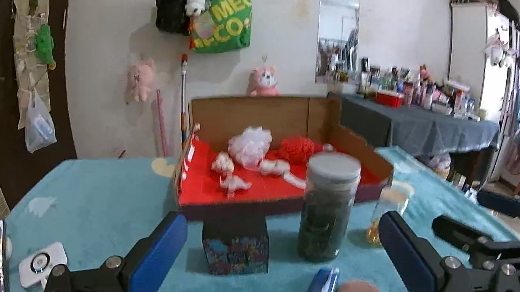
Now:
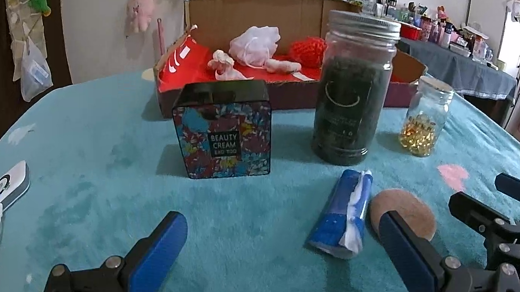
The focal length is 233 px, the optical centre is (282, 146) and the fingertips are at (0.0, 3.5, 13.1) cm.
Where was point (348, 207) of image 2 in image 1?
out of view
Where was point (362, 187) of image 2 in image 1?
[330, 282]
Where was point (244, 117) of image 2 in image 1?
[250, 244]
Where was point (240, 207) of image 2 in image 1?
out of view
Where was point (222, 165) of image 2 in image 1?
[235, 268]
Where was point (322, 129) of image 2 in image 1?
[304, 241]
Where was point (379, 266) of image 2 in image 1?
out of view
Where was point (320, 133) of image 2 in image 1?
[302, 243]
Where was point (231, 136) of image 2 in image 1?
[242, 254]
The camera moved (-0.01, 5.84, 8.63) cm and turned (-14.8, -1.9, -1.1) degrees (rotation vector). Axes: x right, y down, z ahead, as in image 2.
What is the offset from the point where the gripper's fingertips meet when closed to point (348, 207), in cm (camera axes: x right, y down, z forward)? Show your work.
Same point in image 1: out of view, so can't triangulate
Depth by eye ≈ 14.3 cm
Right of the camera ≈ 4.3 cm
Down from the camera ≈ 4.0 cm
From the fingertips = (right, down, depth) - fingertips = (4.3, 4.0, 14.3) - (0.0, 3.5, 13.1) = (4.3, 0.5, 1.2) cm
Would the fingertips close on that exact spot? maybe
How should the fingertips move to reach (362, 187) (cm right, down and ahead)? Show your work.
Same point in image 1: (330, 282)
Lens distortion: too large to triangulate
Depth by eye ≈ 15.9 cm
Right of the camera ≈ 5.8 cm
Down from the camera ≈ 2.9 cm
From the fingertips = (right, down, depth) - fingertips = (5.8, 2.9, 15.9) - (0.0, 3.5, 13.1) = (5.8, -0.6, 2.8) cm
Would the fingertips close on that exact spot? no
